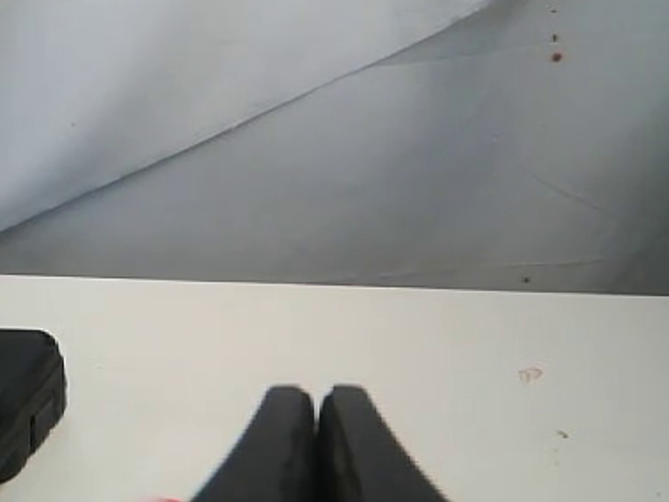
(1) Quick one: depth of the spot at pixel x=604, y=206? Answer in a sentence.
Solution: The depth of the spot at pixel x=604, y=206 is 37.2 inches.
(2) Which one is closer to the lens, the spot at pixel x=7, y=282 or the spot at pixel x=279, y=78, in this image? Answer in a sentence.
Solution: In the depth comparison of the spot at pixel x=7, y=282 and the spot at pixel x=279, y=78, the closer one is the spot at pixel x=7, y=282.
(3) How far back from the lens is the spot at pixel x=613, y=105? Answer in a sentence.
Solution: The picture puts the spot at pixel x=613, y=105 at a depth of 35.4 inches.
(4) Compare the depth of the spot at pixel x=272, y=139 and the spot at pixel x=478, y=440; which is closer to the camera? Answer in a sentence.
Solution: From the camera's viewpoint, the closer of the spot at pixel x=272, y=139 and the spot at pixel x=478, y=440 is the spot at pixel x=478, y=440.
